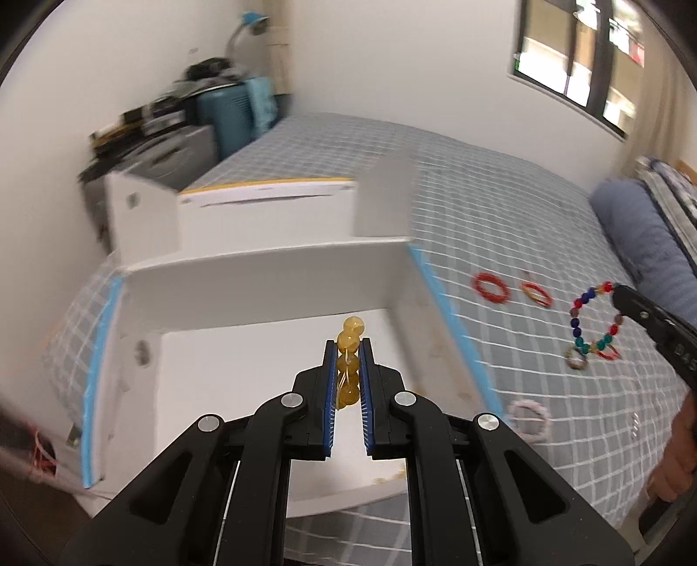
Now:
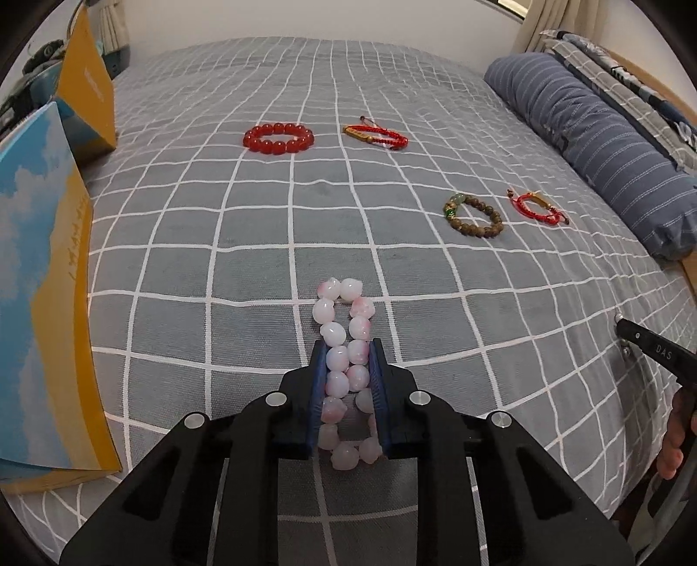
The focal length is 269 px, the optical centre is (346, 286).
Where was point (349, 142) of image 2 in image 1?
[524, 298]
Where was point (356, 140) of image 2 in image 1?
[527, 297]
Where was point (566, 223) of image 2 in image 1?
[619, 358]
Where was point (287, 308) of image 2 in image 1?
[517, 396]
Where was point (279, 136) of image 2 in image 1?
[491, 286]
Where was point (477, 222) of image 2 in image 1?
[577, 361]
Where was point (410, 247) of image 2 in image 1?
[553, 375]
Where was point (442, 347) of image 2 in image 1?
[558, 416]
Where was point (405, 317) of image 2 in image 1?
[549, 403]
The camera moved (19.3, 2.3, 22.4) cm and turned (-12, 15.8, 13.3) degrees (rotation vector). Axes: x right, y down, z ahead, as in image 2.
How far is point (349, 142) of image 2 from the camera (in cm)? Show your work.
Match in image 1: (524, 298)
Lens distortion: too large to triangulate
Estimated depth ≈ 26.2 cm
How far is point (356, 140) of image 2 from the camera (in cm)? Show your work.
Match in image 1: (527, 297)
Lens distortion: too large to triangulate
Estimated depth ≈ 26.8 cm
